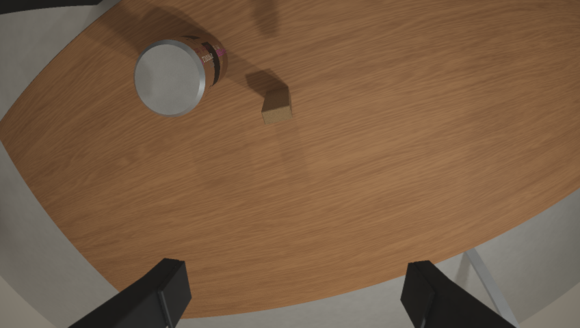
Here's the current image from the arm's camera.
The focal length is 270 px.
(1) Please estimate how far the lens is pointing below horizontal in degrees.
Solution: 60
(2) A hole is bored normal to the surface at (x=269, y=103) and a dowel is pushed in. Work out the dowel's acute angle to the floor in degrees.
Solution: 0
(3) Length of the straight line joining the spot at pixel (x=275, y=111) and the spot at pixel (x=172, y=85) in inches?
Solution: 4
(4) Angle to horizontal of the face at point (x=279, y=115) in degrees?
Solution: 0
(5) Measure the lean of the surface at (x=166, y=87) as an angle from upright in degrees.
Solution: 90
